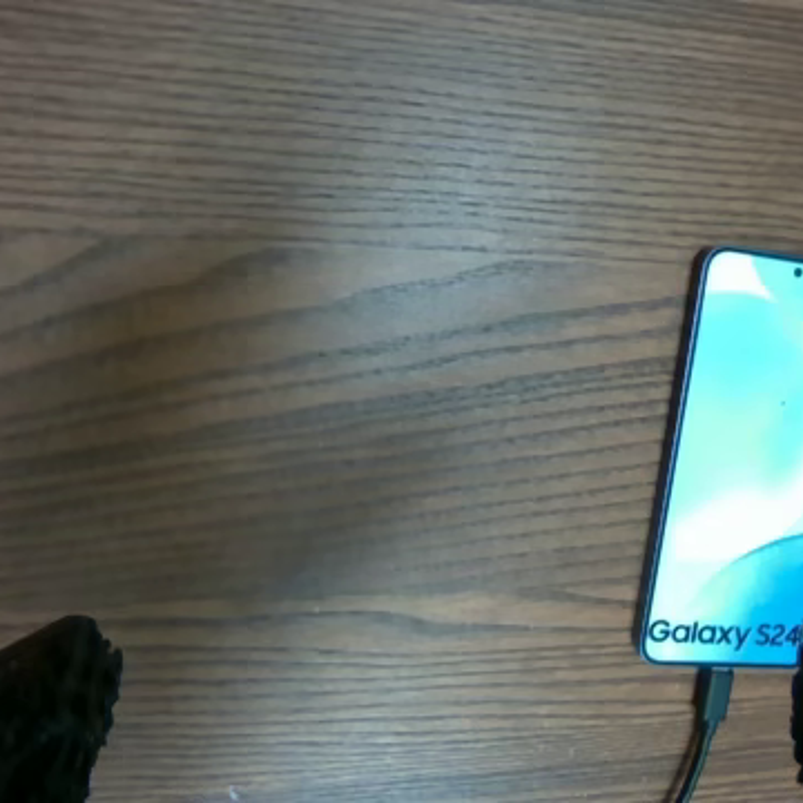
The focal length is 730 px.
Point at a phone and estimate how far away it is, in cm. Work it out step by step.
Pixel: (781, 326)
Opposite edges: (720, 664), (793, 260)
Apparent size = sqrt((793 - 720)^2 + (664 - 260)^2) = 411 px
Actual size: about 15.6 cm
Depth = focal length * actual size / apparent size = 730 * 15.6 / 411 = 27.7 cm
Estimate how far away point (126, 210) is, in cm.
22.4
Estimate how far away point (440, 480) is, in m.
0.257
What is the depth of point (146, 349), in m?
0.231
